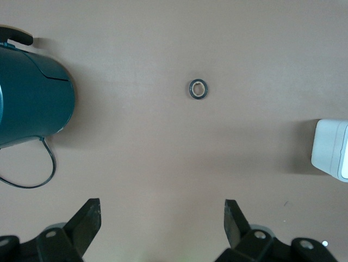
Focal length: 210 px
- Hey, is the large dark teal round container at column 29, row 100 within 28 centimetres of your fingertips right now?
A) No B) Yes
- A) No
